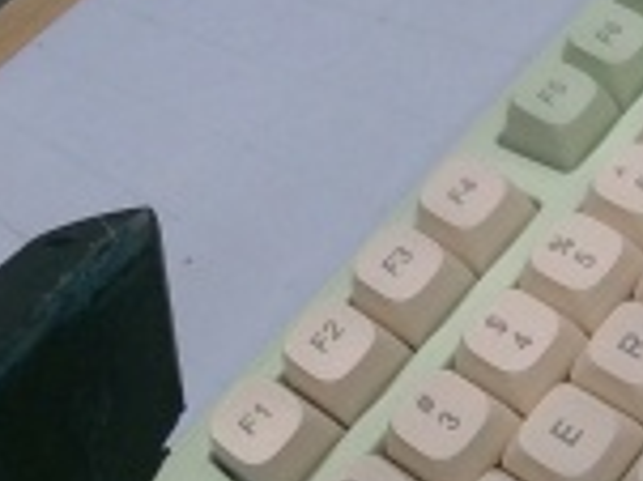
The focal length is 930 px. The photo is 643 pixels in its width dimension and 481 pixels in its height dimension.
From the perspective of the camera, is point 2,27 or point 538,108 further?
point 2,27

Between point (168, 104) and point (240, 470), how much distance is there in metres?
0.18

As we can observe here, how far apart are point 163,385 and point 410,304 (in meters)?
0.07

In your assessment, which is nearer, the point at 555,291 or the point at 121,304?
the point at 121,304

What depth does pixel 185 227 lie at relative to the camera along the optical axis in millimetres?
273

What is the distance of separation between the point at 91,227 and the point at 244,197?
16.7 centimetres

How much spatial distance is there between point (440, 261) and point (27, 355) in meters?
0.10

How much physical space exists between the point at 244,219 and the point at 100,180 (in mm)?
66

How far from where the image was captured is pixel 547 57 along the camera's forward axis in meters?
0.19

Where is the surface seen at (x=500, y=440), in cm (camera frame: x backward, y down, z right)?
(-14.6, 3.3, 2.9)

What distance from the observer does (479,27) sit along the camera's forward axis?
0.900ft

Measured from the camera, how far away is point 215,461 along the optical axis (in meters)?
0.17

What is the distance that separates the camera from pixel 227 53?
0.33 m

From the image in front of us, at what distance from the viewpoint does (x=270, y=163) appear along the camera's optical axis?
27.5 cm

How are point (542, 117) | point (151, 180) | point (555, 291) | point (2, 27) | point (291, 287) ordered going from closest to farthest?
point (555, 291)
point (542, 117)
point (291, 287)
point (151, 180)
point (2, 27)

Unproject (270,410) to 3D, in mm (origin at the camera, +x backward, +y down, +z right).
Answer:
(-161, 29, -8)

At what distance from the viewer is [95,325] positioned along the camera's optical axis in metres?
0.09

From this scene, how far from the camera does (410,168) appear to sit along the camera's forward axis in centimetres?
24.7

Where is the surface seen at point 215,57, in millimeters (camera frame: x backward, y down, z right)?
(-327, -61, -34)

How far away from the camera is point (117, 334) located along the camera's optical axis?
0.09 meters

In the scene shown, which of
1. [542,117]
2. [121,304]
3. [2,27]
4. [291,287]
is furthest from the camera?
[2,27]

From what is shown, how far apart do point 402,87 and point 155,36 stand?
0.12 meters

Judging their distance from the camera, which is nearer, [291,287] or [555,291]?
[555,291]
